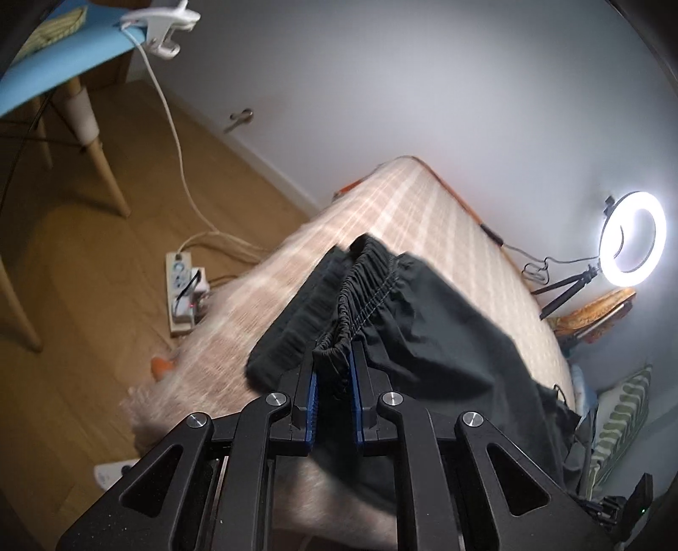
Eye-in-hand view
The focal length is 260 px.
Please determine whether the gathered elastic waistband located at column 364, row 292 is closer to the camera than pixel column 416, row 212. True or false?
True.
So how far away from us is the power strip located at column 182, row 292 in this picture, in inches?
14.8
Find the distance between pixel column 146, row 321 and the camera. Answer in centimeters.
37.5
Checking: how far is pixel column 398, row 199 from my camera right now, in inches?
12.0
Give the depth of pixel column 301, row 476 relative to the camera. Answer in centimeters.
9.6
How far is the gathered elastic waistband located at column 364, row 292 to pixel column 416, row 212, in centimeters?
22.6
